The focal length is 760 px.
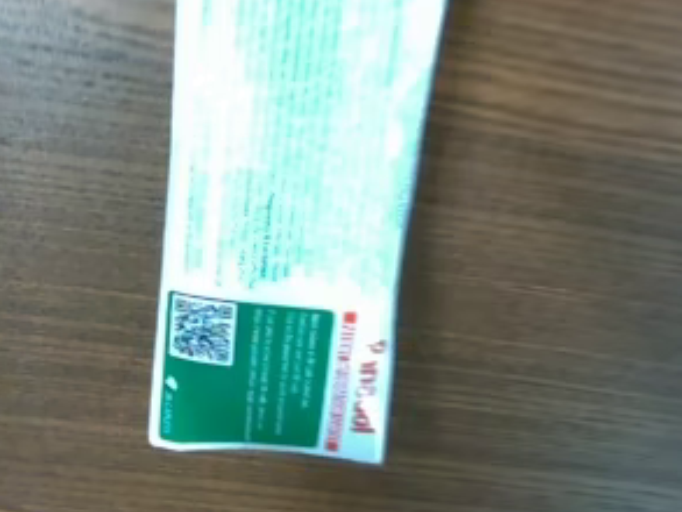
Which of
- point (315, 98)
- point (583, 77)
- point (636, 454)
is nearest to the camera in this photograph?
point (315, 98)

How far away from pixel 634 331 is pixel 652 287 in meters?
0.012

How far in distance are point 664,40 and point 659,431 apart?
0.098 metres

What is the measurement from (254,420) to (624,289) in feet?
0.312

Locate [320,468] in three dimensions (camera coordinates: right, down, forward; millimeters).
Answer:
(-5, 55, 196)

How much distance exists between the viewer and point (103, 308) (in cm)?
18.3

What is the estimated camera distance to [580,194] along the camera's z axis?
0.178 meters

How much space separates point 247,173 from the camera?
5.67 inches

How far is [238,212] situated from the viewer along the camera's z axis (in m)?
0.146

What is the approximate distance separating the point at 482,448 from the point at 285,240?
85 mm

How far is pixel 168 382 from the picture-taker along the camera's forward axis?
156 mm

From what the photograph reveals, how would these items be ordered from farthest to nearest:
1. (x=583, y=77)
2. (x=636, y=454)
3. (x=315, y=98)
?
(x=636, y=454)
(x=583, y=77)
(x=315, y=98)

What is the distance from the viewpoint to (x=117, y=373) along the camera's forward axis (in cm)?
18.8

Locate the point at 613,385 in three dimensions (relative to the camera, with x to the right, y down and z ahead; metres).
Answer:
(0.069, 0.033, 0.191)

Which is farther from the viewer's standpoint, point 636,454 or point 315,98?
point 636,454

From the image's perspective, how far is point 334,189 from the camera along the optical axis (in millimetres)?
146

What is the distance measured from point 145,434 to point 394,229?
90mm

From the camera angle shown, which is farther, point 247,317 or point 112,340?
point 112,340

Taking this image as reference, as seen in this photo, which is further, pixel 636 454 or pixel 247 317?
pixel 636 454

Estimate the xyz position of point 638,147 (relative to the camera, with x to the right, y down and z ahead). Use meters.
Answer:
(0.069, -0.025, 0.175)

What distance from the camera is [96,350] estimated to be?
0.186 meters

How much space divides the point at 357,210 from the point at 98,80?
0.226 ft

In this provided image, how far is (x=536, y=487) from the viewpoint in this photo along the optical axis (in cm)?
19.8
